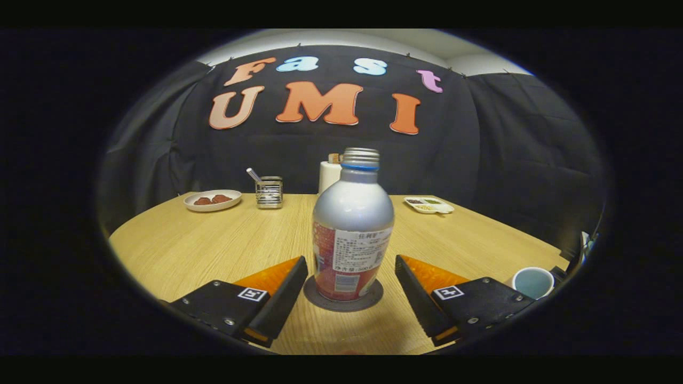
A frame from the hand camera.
### Say whether the point at column 430, row 150 is located less than 1200 millimeters from the camera that shot this.
yep

### whats closer to the camera the point at column 245, row 173 or the point at column 421, row 247
the point at column 421, row 247

### How far from the camera would you say the point at column 207, row 124 is? A rough figure will do.
645 millimeters

### How far from the camera would you say the point at column 230, row 145 is? A rough figure will do.
720 millimeters

### Determine whether the point at column 386, row 185 is positioned at a distance of less than 400 millimeters from the camera.
nope

### the depth at the point at column 378, row 113? A rough figure will do.
774 millimeters

